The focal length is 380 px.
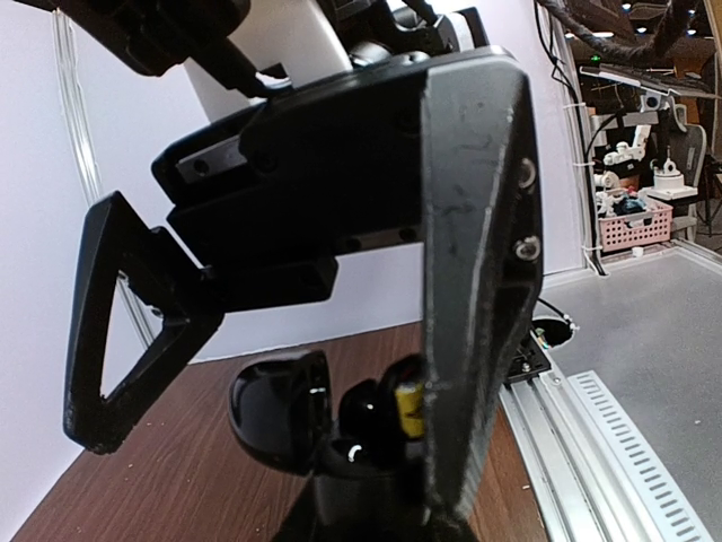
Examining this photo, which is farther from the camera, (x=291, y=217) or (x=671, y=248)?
(x=671, y=248)

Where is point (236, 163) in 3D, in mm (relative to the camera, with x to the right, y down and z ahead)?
(-43, -38, 112)

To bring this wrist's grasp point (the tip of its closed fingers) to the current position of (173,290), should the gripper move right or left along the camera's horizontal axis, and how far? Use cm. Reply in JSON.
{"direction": "left", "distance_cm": 7.2}

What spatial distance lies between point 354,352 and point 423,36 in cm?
54.7

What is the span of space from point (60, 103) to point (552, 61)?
1.05 metres

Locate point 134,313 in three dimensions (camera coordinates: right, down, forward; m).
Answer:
(-0.565, 0.074, 0.787)

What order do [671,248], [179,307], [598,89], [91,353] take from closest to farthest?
[91,353] → [179,307] → [598,89] → [671,248]

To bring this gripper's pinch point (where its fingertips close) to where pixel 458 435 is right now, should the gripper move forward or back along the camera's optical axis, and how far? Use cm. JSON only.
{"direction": "back", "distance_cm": 4.8}

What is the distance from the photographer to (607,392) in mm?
379

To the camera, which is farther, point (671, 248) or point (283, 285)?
point (671, 248)

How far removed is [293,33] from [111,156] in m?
0.85

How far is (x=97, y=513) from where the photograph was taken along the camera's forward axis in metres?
0.36

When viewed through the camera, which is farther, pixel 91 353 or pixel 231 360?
pixel 231 360

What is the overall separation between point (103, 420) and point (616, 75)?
74.0 cm

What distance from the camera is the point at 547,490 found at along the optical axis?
0.29 m

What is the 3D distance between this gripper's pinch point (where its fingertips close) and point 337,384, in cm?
49.1

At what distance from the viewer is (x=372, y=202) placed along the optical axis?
4.09 inches

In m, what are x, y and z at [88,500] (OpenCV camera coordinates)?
(-0.409, 0.315, 0.381)

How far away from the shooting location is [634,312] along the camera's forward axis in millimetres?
509

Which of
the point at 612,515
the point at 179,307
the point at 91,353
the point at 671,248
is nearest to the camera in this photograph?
the point at 91,353

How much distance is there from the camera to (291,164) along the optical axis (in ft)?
0.31

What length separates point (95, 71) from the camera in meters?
0.62

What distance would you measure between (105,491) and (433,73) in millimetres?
623

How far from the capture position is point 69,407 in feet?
0.25

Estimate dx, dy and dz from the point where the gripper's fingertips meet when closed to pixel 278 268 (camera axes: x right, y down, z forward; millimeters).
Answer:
(-33, -58, 33)

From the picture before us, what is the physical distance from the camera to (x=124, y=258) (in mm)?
108
